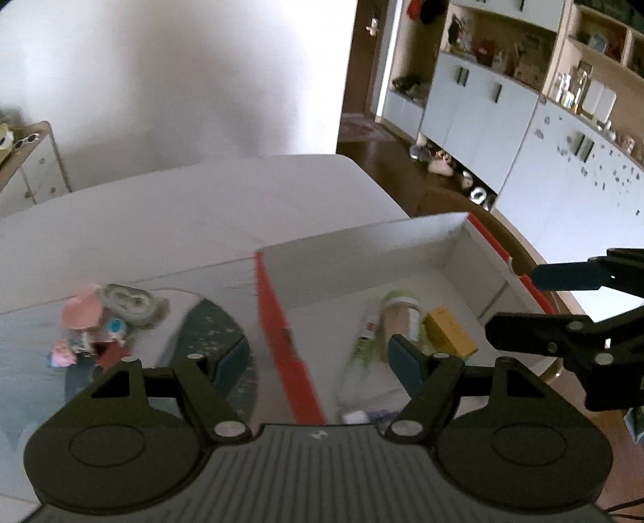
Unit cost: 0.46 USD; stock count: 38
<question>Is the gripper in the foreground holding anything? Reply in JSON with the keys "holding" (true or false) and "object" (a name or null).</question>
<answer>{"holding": false, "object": null}</answer>
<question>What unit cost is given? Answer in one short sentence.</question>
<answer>The unit cost is 0.46 USD.</answer>
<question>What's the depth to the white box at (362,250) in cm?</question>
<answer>34.6 cm</answer>
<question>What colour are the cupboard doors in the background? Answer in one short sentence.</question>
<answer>The cupboard doors are white.</answer>
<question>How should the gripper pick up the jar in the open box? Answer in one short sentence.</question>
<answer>Reach in from above and grip the jar gently by its sides, keeping clear of the box walls.</answer>
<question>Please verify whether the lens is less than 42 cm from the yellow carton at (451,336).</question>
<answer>yes</answer>
